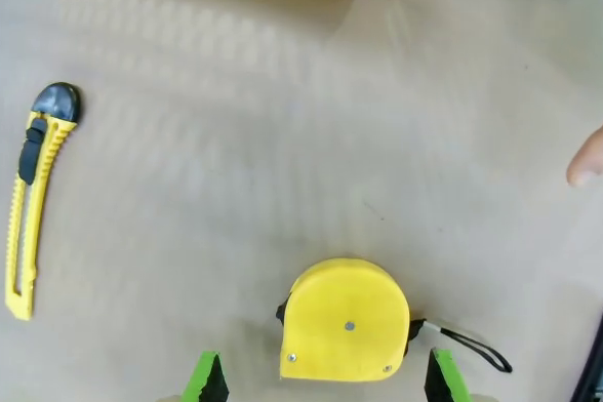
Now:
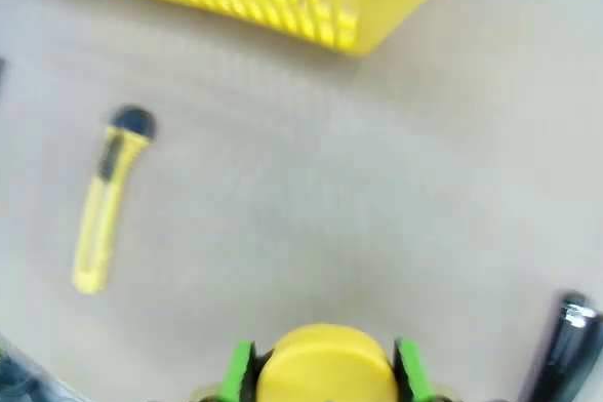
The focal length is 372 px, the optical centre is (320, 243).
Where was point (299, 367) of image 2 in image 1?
moved
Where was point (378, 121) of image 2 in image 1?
[378, 83]
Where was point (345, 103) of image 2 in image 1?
[330, 58]
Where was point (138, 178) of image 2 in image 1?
[66, 175]
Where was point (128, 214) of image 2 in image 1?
[57, 221]
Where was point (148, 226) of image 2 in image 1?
[79, 235]
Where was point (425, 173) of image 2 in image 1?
[443, 154]
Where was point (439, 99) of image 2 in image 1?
[458, 55]
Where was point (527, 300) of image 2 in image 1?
[567, 316]
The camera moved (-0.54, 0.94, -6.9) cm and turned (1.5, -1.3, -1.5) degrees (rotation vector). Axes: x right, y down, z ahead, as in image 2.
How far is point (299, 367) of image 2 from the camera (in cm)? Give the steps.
In image 1: it moved, so can't triangulate
Depth ≈ 11.8 cm
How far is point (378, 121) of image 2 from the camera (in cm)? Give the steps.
In image 1: (378, 83)
Lens distortion: too large to triangulate
Depth ≈ 23.4 cm
